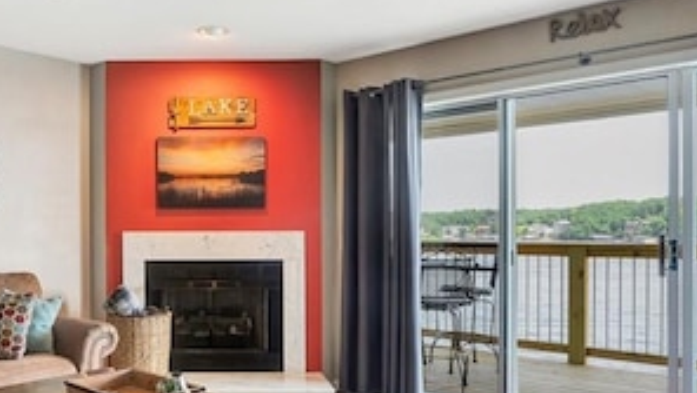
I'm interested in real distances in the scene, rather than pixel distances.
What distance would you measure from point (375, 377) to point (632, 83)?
7.54 feet

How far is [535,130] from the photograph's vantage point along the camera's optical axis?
427cm

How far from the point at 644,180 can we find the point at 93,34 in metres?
3.27

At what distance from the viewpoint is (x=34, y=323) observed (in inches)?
133

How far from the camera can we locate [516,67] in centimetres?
405

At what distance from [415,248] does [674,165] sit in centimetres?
142

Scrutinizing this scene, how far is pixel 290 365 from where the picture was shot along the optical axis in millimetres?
4431

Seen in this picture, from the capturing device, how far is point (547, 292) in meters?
4.99

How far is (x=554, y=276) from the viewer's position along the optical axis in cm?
495

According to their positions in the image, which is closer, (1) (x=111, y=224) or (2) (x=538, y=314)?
(1) (x=111, y=224)

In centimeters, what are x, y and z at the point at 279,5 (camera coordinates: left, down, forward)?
(40, -101, 350)

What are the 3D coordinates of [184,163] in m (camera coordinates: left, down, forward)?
(1.16, -0.23, 4.36)

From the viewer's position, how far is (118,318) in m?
3.77

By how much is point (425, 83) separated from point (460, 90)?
0.79 ft

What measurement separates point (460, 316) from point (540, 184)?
1133mm

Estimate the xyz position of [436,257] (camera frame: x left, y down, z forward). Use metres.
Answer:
(-0.57, 0.44, 4.69)

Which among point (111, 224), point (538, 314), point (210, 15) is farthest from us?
point (538, 314)

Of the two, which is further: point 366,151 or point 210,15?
point 366,151

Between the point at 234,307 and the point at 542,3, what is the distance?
2.65 m

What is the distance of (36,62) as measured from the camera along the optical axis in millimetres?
4122

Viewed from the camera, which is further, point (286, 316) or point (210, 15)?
point (286, 316)

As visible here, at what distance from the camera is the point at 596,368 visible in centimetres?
495

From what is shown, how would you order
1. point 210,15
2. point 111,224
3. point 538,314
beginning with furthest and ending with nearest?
point 538,314, point 111,224, point 210,15
